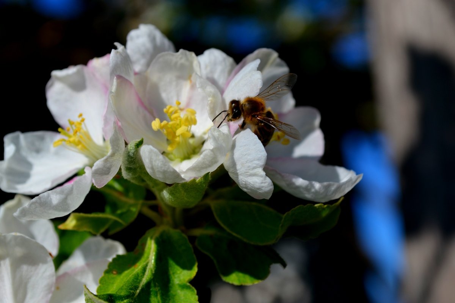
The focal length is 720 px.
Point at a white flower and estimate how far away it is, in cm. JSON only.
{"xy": [275, 155], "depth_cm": 13.6}
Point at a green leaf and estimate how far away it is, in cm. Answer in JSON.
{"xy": [237, 257], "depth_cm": 12.7}
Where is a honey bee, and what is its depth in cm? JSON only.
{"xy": [262, 113], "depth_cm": 13.2}
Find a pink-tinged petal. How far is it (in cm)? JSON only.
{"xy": [311, 178], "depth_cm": 13.1}
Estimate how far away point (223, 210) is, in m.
0.128
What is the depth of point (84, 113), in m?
0.141
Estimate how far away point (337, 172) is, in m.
0.131
